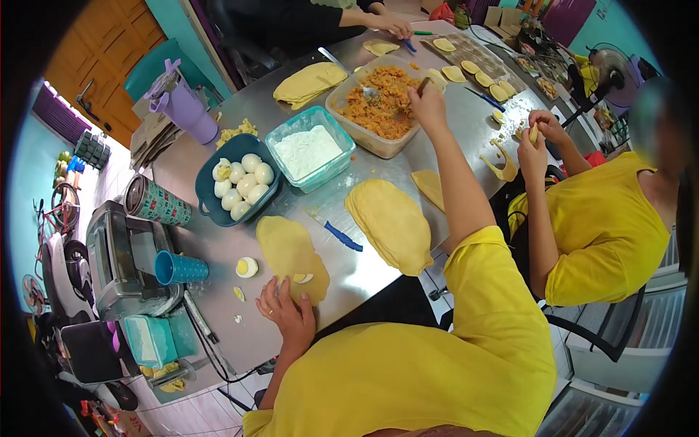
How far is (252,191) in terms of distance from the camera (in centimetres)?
44.2

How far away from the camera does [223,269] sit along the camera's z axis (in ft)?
1.414

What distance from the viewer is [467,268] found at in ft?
0.876

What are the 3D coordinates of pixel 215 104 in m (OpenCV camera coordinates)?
(-0.666, -0.565, 0.823)

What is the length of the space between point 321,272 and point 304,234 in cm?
8.3

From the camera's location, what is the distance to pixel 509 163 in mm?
482

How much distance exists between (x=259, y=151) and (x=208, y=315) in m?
0.400

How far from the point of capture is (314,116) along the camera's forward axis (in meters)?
0.442

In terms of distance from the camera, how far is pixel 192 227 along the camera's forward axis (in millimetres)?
454

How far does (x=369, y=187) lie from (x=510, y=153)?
44.5cm

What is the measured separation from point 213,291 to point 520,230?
82.7cm

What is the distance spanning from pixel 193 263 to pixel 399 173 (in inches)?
19.08

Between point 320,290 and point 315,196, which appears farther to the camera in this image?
point 315,196

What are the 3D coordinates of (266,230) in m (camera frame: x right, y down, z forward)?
(-0.183, 0.021, 0.447)

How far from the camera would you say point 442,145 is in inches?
13.25

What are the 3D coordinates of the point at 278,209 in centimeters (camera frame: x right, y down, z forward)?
(-16.0, -2.5, 46.3)

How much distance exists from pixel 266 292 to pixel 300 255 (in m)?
0.104

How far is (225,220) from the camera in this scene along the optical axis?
16.38 inches

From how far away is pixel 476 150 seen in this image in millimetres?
504
